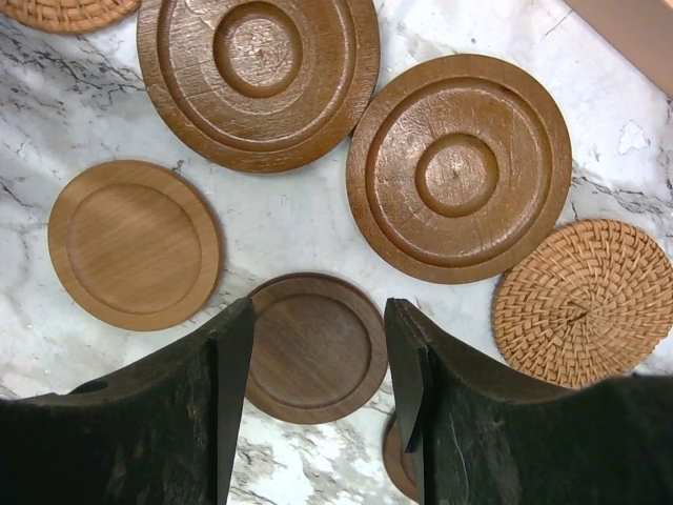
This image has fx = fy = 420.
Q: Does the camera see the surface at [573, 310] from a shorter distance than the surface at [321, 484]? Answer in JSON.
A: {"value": true}
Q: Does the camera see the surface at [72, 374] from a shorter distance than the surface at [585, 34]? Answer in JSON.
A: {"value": false}
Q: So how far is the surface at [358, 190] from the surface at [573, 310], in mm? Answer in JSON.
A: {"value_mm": 134}
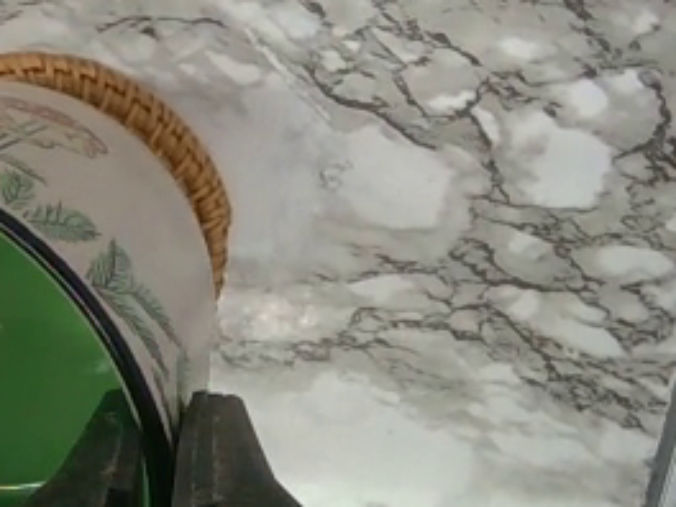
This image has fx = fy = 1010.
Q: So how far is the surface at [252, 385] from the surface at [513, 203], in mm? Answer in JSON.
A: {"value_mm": 84}
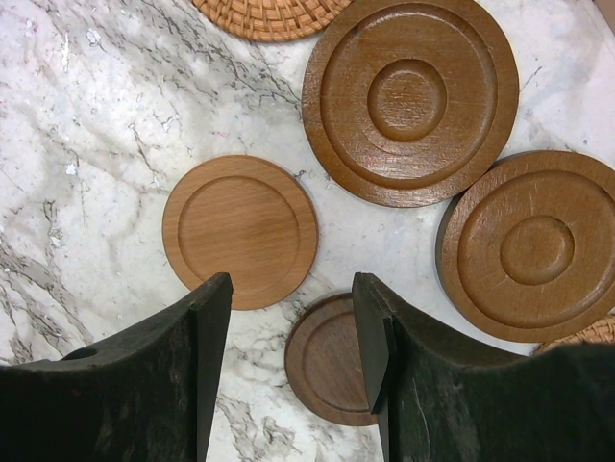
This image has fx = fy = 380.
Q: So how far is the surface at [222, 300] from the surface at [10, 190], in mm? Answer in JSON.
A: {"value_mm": 178}
